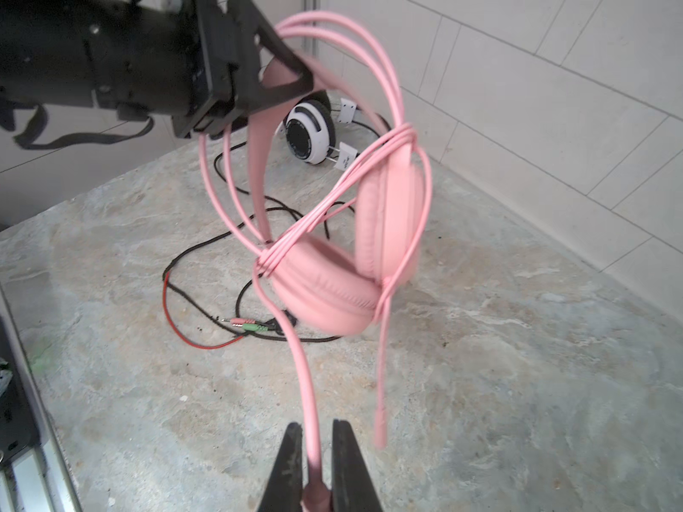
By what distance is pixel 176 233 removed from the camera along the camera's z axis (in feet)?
1.521

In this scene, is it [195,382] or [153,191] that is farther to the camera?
[153,191]

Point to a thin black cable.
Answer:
(204, 243)

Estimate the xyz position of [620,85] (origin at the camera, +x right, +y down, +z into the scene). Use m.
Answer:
(0.349, -0.200, 0.410)

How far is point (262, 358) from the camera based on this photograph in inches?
14.55

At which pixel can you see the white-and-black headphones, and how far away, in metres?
(310, 128), 0.509 metres

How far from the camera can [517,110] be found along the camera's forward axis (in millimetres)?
503

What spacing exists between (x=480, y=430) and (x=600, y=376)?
0.626 feet

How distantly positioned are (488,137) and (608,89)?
15.8 cm

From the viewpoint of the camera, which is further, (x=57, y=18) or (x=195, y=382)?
(x=195, y=382)

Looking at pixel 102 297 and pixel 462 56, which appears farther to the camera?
pixel 462 56

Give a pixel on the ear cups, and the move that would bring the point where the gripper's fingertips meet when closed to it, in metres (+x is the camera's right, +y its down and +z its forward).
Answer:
(331, 283), offset (0.000, -0.036, 0.126)

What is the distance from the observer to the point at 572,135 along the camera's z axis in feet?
1.533

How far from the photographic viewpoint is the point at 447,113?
585 millimetres

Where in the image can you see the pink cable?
[305, 381]

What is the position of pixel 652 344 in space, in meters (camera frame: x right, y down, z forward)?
(0.443, 0.119, 0.443)

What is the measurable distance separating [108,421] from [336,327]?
12.49 inches

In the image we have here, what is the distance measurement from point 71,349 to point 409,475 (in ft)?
1.488

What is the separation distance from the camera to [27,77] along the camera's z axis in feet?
0.475

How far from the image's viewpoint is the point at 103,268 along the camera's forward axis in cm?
41.7

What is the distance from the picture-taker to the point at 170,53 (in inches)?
7.10
